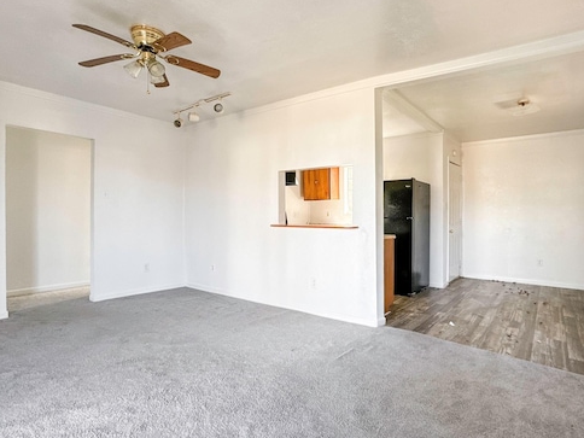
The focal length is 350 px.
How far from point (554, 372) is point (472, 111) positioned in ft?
11.2

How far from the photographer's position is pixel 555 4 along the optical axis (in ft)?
8.29

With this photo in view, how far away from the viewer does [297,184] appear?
17.1 feet

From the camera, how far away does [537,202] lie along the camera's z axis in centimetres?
658

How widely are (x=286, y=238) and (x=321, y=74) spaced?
2.01m

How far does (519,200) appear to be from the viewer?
22.1 ft

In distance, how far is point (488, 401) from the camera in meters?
2.37

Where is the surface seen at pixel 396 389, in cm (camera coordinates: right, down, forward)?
(69, 115, 245)

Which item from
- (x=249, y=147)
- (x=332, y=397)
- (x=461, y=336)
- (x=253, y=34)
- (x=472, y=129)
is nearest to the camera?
(x=332, y=397)

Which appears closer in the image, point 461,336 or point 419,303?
point 461,336

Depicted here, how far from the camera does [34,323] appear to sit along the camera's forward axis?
3541mm

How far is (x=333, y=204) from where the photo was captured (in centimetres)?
659

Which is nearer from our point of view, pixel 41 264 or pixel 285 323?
pixel 285 323

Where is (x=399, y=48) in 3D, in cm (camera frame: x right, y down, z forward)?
(92, -148, 312)

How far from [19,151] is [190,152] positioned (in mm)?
2580

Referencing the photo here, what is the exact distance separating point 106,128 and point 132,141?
16.0 inches

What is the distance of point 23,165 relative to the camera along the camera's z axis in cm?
501

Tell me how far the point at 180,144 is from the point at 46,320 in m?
3.25

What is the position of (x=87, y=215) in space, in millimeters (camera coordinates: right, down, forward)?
(-3605, -65, 5770)

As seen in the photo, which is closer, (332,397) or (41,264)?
(332,397)

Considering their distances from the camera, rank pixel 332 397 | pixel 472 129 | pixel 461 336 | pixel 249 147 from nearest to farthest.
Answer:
pixel 332 397, pixel 461 336, pixel 249 147, pixel 472 129

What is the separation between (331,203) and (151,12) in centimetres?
470

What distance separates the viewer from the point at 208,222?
5397 millimetres
